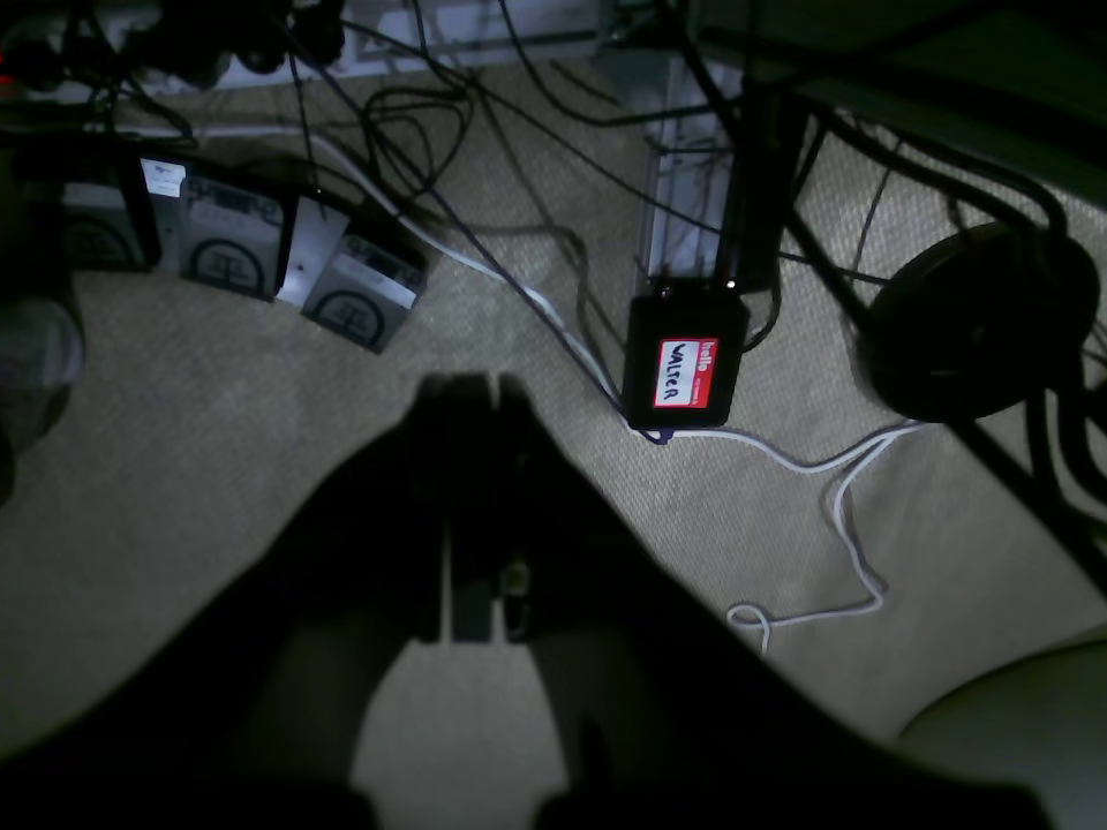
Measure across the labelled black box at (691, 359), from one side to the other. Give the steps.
Actual span ≈ 10.1 cm
Edges: (626, 354), (738, 364)
Span in pixels = sqrt((738 - 626)^2 + (364 - 354)^2) = 112 px
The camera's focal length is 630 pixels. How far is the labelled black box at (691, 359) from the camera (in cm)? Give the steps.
Distance = focal length * actual span / span in pixels = 630 * 10.1 / 112 = 56.8 cm
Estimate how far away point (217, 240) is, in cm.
55.4
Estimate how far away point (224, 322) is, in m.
0.661
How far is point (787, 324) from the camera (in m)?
0.687
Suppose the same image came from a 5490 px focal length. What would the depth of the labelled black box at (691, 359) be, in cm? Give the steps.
Distance = focal length * actual span / span in pixels = 5490 * 10.1 / 112 = 495.1 cm
